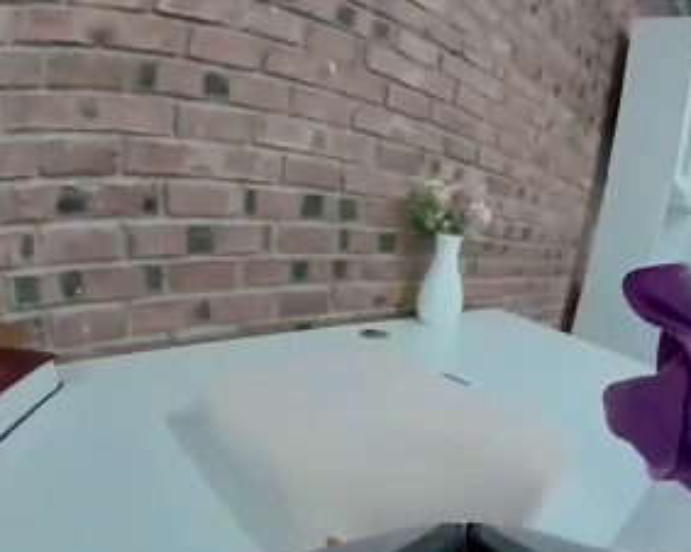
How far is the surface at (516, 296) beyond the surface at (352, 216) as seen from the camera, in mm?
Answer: 386 mm
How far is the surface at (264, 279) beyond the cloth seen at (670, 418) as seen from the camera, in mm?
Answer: 599 mm
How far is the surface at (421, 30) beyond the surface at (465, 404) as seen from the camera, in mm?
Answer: 402 mm
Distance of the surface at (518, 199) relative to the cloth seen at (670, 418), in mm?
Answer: 1065 mm
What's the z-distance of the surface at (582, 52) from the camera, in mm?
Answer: 1079 mm
